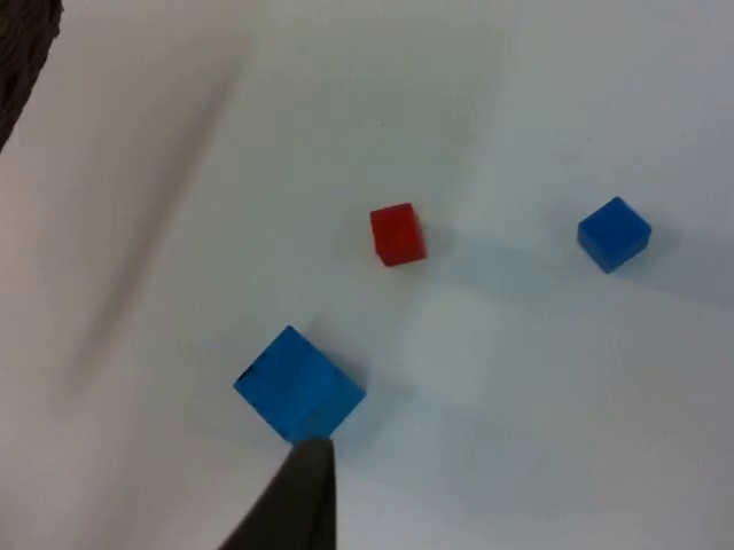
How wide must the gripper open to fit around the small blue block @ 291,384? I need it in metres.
0.064

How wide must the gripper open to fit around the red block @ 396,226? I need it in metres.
0.030

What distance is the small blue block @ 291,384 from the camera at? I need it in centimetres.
39.9

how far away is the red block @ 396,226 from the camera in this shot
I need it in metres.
0.442

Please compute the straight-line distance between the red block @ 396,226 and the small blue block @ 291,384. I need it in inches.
4.8

